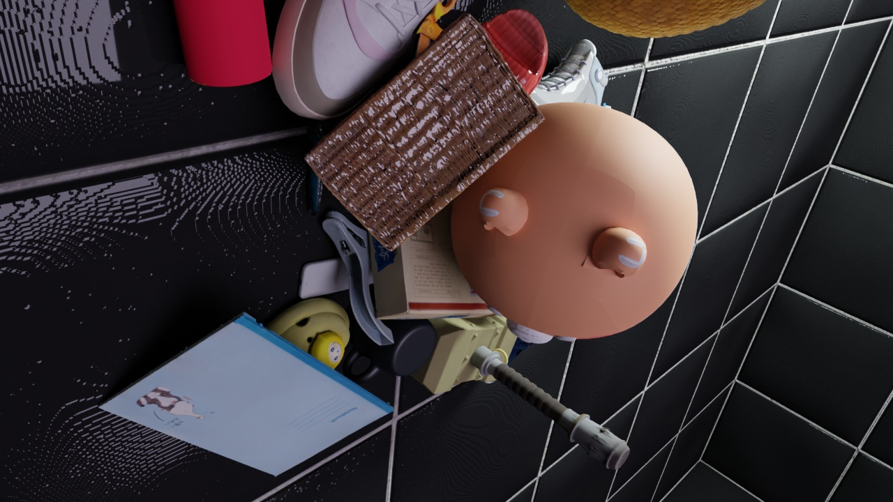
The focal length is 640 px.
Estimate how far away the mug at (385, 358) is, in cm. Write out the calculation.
Endpoints: (347, 348), (435, 348)
Actual span ≈ 11.1 cm
Apparent span = 435 − 347 = 88 px
Distance = focal length × actual span ÷ apparent span = 640 × 11.1 ÷ 88 = 80.7 cm
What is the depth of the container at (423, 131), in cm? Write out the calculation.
Endpoints: (342, 206), (506, 62)
Actual span ≈ 20.5 cm
Apparent span = √((506 − 342)² + (206 − 62)²) = 218 px
Distance = focal length × actual span ÷ apparent span = 640 × 20.5 ÷ 218 = 60.2 cm
